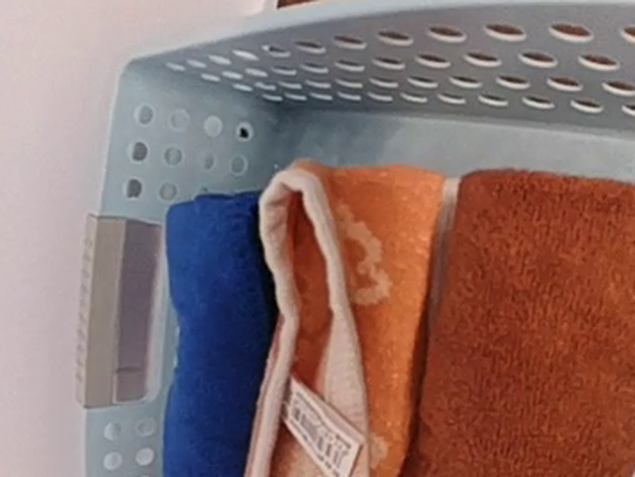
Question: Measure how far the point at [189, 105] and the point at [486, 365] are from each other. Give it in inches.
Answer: Approximately 6 in.

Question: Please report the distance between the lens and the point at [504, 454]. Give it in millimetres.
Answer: I'd estimate 123 mm.

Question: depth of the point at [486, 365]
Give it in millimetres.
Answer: It's about 127 mm away.

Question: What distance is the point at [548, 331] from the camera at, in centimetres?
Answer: That's 12 cm.

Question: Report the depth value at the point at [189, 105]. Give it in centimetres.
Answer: Approximately 24 cm.

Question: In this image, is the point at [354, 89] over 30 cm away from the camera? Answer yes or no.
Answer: No.

